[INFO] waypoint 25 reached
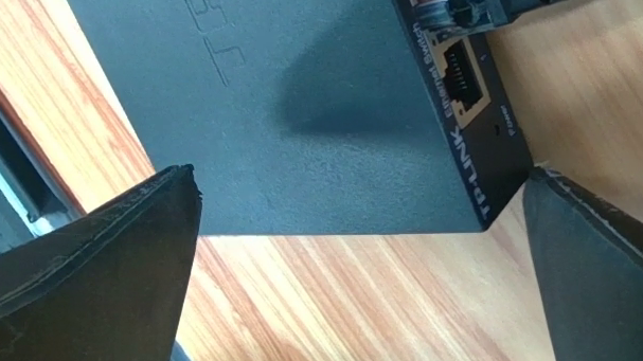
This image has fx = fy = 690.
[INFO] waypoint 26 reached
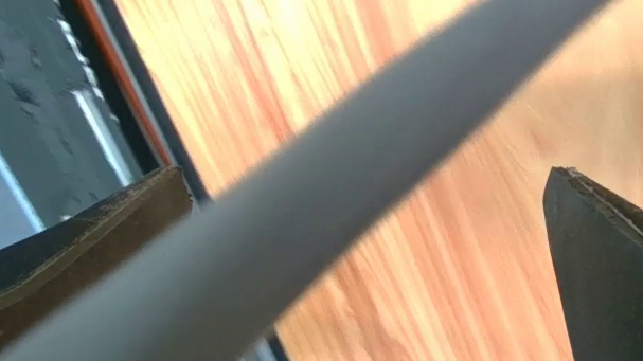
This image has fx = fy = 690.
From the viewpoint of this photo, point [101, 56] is 325 mm away.
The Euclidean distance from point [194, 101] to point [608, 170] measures 175 mm.
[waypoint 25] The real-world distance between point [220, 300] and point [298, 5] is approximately 159 mm.
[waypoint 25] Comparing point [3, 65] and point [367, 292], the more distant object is point [3, 65].
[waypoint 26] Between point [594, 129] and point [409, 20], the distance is 68 mm.
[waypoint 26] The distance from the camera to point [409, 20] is 219 mm.
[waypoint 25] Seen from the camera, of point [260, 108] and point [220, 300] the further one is point [220, 300].
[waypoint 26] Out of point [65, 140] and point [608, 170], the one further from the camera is point [65, 140].
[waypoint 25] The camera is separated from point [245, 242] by 235 mm.
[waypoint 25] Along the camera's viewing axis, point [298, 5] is 131 mm out.
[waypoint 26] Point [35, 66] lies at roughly 346 mm from the camera.
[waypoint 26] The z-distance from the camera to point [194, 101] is 302 mm.
